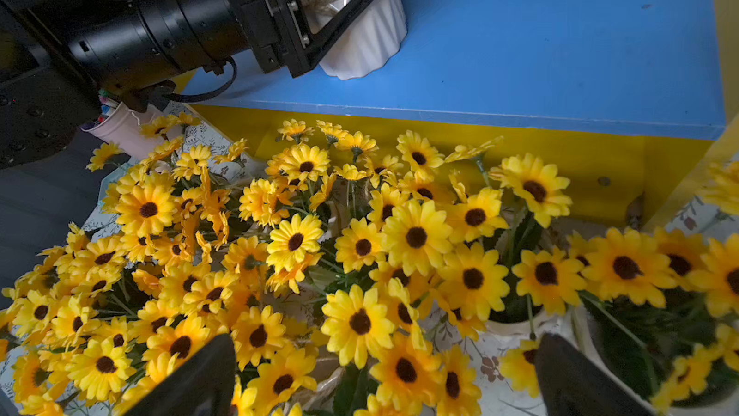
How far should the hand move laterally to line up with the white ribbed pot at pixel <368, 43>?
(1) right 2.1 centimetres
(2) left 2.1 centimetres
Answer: 2
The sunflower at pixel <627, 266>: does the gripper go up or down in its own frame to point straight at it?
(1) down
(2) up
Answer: 1
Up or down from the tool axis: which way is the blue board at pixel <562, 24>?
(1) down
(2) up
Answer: 2
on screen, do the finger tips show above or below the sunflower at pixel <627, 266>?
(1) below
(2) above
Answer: 1
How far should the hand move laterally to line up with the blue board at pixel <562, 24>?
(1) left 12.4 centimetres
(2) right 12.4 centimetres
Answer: 2
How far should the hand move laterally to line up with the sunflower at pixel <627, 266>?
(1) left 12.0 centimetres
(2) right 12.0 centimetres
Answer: 2
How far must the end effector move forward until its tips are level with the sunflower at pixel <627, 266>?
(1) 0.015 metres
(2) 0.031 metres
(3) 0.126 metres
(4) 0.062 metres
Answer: 4
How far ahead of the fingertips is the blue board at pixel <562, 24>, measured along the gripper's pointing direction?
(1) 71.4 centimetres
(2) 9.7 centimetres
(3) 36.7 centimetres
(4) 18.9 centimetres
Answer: 4
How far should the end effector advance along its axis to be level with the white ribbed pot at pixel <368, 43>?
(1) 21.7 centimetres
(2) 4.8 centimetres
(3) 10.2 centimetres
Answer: 1
